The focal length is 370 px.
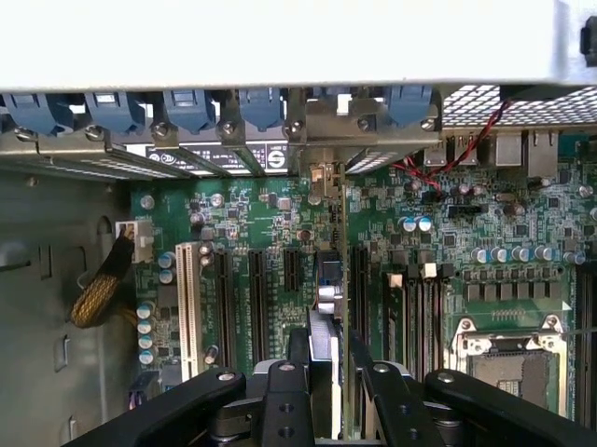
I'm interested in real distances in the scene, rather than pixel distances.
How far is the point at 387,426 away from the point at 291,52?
7.7 centimetres

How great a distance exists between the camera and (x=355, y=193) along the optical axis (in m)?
0.223

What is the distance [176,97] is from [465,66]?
0.069 meters

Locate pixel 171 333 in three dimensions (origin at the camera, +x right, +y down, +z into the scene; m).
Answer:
(-0.077, 0.065, 0.223)

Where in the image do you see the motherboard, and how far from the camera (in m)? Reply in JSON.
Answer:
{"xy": [271, 224], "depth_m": 0.223}

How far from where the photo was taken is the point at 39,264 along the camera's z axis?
0.151 m

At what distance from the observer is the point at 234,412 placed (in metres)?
0.095

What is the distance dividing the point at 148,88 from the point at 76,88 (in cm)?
1.3

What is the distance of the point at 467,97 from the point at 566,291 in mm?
169

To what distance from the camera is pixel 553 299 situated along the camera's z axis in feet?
0.752

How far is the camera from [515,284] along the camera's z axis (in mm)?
224

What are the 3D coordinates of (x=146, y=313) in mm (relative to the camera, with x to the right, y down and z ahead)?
(-89, 51, 216)

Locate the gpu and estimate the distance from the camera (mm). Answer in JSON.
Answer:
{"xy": [327, 317], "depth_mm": 149}

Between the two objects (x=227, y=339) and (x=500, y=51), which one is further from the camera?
(x=227, y=339)

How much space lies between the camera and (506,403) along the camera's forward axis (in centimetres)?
8.8

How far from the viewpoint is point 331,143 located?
0.375ft

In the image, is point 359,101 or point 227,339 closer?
point 359,101

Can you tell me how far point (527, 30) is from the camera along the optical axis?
0.071m
